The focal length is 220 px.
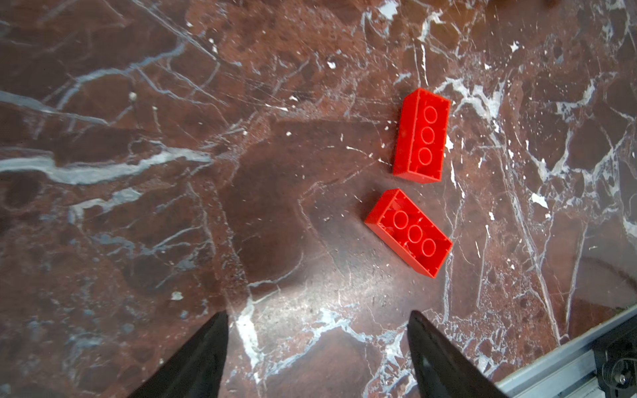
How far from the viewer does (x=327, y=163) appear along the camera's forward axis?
6.83 inches

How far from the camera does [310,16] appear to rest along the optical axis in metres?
0.174

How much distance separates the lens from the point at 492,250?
219mm

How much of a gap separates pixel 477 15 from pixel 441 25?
5.1 cm

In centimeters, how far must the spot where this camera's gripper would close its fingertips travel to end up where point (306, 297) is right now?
7.2

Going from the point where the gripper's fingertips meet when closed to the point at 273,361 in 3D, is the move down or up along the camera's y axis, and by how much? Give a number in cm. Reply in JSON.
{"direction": "down", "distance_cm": 5.5}

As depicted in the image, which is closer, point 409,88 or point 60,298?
point 60,298

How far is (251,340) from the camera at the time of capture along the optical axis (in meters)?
0.152

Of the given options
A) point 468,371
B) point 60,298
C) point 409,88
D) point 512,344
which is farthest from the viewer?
point 512,344

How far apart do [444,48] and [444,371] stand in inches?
9.70

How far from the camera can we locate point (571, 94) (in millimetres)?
266

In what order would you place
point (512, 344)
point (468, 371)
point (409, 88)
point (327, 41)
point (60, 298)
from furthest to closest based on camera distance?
point (512, 344)
point (409, 88)
point (327, 41)
point (60, 298)
point (468, 371)

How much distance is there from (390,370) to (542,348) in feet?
0.605

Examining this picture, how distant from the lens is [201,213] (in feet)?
0.481

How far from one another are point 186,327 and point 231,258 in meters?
0.047

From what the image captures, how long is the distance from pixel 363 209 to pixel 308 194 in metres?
0.047

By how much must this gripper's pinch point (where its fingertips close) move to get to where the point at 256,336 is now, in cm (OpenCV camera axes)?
(-4.0, 3.8, 5.9)

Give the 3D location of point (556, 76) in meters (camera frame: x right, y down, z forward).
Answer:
(0.279, -0.133, 0.259)

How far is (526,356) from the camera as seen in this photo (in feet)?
0.743

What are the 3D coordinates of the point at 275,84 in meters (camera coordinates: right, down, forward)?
(-0.030, -0.078, 0.164)

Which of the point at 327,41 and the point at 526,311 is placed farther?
the point at 526,311

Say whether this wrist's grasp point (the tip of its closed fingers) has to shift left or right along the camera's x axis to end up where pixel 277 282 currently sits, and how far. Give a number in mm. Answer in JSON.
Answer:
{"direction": "left", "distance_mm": 27}

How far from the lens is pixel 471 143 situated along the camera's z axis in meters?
0.217

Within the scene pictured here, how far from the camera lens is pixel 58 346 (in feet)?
0.405

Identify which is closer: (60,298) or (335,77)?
(60,298)

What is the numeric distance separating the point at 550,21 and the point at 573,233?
23.2 centimetres

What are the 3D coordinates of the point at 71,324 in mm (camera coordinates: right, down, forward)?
(-138, 66, 125)
